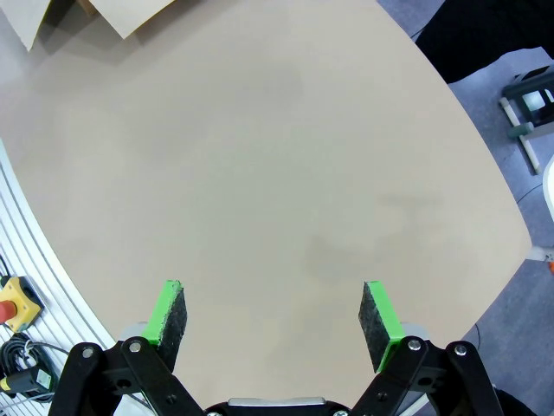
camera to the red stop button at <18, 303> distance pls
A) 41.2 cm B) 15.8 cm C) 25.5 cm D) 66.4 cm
A
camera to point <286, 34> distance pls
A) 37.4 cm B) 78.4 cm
A
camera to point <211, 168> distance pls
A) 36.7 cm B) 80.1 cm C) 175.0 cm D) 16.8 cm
A
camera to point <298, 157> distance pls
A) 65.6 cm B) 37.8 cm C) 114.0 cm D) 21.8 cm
B
